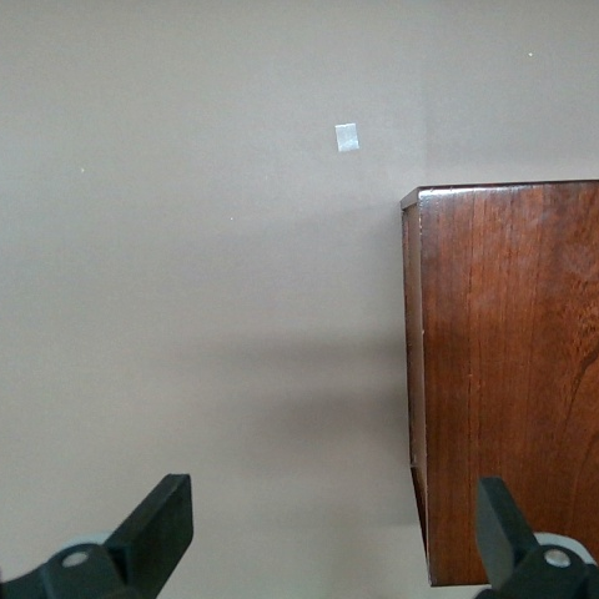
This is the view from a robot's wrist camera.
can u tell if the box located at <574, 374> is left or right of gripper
Right
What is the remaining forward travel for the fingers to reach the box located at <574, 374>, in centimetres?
Roughly 22.8 centimeters
